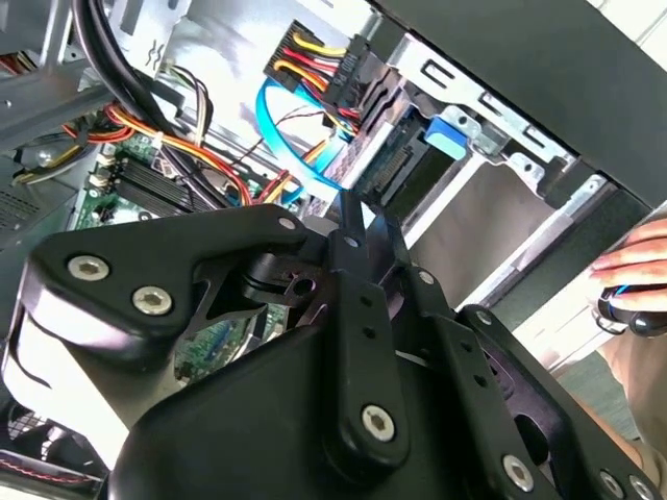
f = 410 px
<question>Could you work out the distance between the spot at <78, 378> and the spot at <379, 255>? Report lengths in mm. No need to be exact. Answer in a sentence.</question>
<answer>The spot at <78, 378> and the spot at <379, 255> are 95 millimeters apart.</answer>
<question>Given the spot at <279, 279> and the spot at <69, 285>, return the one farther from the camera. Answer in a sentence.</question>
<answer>From the camera's viewpoint, the farther of the spot at <279, 279> and the spot at <69, 285> is the spot at <279, 279>.</answer>
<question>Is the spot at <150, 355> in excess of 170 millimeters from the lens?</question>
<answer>Nope.</answer>
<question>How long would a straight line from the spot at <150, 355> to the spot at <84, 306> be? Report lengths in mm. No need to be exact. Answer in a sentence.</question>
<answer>Between the spot at <150, 355> and the spot at <84, 306>, the distance is 13 millimeters.</answer>
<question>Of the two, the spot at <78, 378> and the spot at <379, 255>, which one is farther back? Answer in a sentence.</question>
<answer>Checking the spot at <78, 378> against the spot at <379, 255>, the farther from the camera turns out to be the spot at <379, 255>.</answer>
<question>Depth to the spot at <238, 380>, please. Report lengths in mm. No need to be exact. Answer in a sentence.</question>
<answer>Looking through the camera, the spot at <238, 380> is about 68 millimeters away.</answer>
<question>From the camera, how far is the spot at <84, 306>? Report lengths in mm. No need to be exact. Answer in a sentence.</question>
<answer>The photo places the spot at <84, 306> at a depth of 64 millimeters.</answer>
